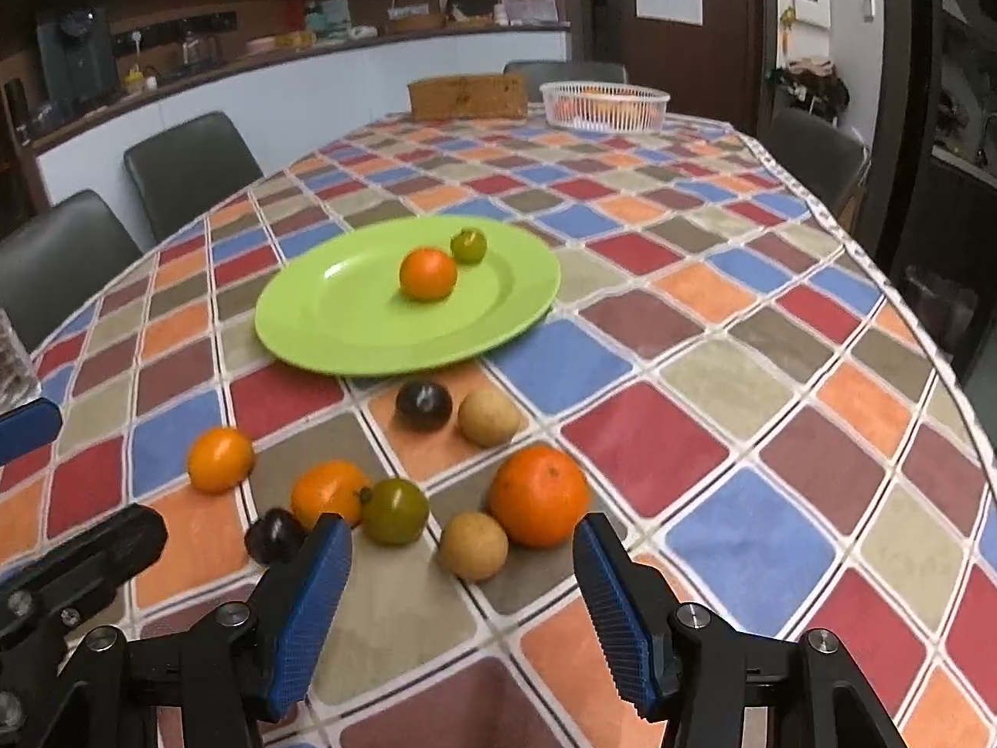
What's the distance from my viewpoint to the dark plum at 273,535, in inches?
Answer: roughly 7.0 in
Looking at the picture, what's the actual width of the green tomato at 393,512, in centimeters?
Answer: roughly 2.9 cm
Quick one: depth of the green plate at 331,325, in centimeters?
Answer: roughly 32.0 cm
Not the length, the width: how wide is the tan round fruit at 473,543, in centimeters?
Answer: roughly 2.7 cm
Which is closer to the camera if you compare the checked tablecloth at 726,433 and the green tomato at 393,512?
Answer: the green tomato
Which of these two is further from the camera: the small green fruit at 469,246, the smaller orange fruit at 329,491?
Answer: the small green fruit
